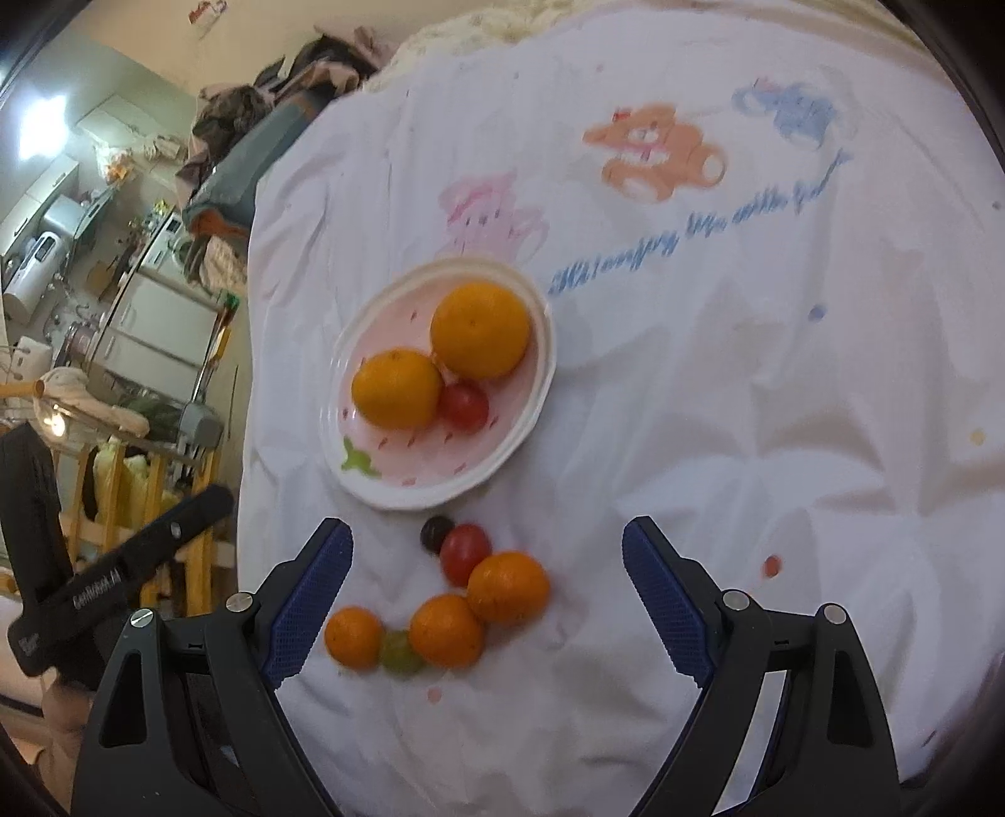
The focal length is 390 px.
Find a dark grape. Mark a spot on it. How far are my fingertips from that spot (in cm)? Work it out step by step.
Where the fingertips would meet: pixel (490, 525), depth ≈ 12.9 cm
Dark grape: pixel (434, 533), depth ≈ 23.2 cm
Forward = object depth - fingertip depth = 23.2 - 12.9 = 10.3 cm
Right of the fingertips ≈ -3.4 cm
Down from the fingertips ≈ 3.4 cm
Straight-line distance = sqrt(forward^2 + right^2 + down^2) = sqrt(10.3^2 + (-3.4)^2 + 3.4^2) = 11.4 cm
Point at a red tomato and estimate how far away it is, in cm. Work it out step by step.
Location: (464, 405)
Edges: (464, 381), (464, 434)
Apparent span = 434 - 381 = 53 px
Physical span ≈ 3.4 cm
Depth = focal length * physical span / apparent span = 390 * 3.4 / 53 = 25.0 cm
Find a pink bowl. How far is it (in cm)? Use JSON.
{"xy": [376, 484], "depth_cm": 25.7}
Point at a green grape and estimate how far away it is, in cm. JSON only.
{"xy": [398, 650], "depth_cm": 19.9}
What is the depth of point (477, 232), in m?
0.318
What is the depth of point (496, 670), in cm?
18.0
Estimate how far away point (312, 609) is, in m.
0.082
